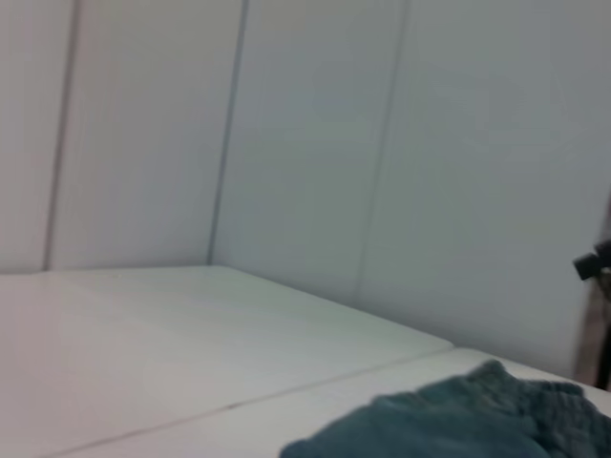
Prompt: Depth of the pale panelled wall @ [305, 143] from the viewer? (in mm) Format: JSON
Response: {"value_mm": 1197}

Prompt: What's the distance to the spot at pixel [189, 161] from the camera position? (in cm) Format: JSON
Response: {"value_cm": 122.2}

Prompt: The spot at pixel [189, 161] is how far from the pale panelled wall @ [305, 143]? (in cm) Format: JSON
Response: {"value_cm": 24.8}

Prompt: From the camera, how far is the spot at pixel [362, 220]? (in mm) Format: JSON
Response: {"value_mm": 1117}

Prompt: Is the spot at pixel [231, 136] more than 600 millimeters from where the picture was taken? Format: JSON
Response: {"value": true}

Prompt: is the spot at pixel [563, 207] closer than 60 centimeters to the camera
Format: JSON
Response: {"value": false}

